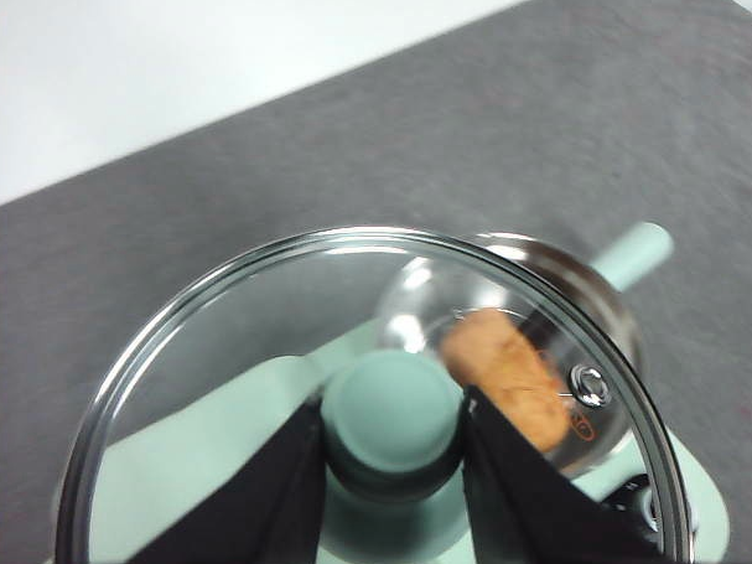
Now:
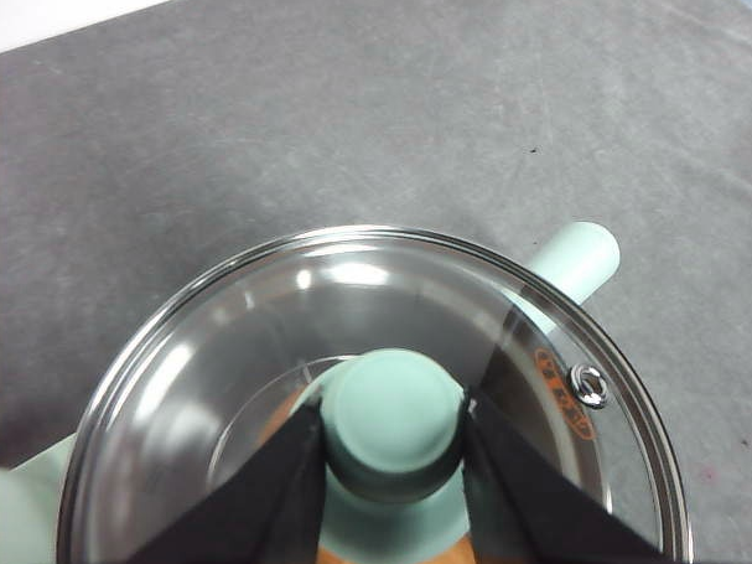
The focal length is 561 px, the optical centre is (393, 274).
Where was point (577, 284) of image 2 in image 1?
[637, 260]
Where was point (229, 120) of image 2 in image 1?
[389, 156]
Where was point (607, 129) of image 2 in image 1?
[678, 158]
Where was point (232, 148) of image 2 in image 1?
[392, 175]
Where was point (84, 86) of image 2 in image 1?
[294, 134]
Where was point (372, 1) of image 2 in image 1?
[489, 65]
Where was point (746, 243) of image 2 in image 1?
out of view
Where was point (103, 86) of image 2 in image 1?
[306, 134]
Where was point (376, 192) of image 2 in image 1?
[493, 206]
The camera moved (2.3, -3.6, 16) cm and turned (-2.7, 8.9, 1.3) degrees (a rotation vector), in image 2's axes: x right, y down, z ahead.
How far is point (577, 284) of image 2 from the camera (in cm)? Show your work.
Same point in image 1: (637, 260)
Lens distortion: small
Corrected for the turn = (637, 260) rotated by (2.7, -8.9, -1.3) degrees = (539, 231)
Parallax in y = 231 − 284 = -53 px
Pixels from centre = 231 − 274 = -43 px
Depth = (focal length × move down − pixels from centre × move ahead) ÷ parallax = (561 × (-3.6) − (-43) × 16) ÷ (-53) = (-2019.6 − (-688)) ÷ (-53) = -1331.6 ÷ (-53) = 25.1 cm
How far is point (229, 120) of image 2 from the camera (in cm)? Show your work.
Same point in image 1: (389, 156)
Lens distortion: small
Corrected for the turn = (389, 156) rotated by (2.7, -8.9, -1.3) degrees = (297, 127)
Parallax in x = 297 − 229 = 68 px
Pixels from centre = 297 − 393 = -96 px
Depth = (focal length × move right − pixels from centre × move ahead) ÷ parallax = (561 × 2.3 − (-96) × 16) ÷ 68 = (1290.3 − (-1536)) ÷ 68 = 2826.3 ÷ 68 = 41.6 cm
